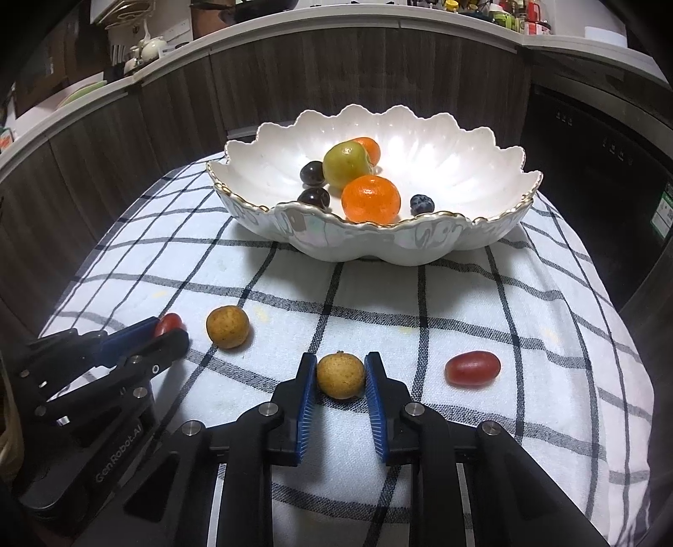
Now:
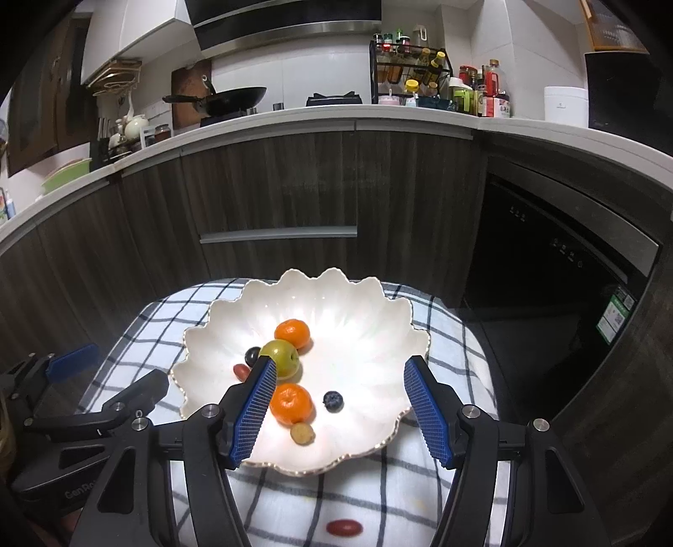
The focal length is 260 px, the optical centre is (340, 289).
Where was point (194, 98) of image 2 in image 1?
[222, 6]
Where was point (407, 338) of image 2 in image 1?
[494, 156]
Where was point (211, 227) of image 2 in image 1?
[240, 122]
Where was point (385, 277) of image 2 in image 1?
hidden
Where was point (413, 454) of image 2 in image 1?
[528, 276]
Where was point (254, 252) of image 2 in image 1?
hidden
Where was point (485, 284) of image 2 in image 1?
hidden
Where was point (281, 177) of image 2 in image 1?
[320, 68]
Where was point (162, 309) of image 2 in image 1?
[189, 169]
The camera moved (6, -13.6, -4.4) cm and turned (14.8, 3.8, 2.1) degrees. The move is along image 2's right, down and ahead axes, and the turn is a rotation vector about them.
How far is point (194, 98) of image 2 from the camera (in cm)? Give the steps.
Same point in image 1: (222, 6)
Lens distortion: too large to triangulate
Estimated depth ~ 65.5 cm
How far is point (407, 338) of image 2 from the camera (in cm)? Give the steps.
Same point in image 1: (494, 156)
Lens distortion: too large to triangulate
Estimated depth ~ 28.4 cm
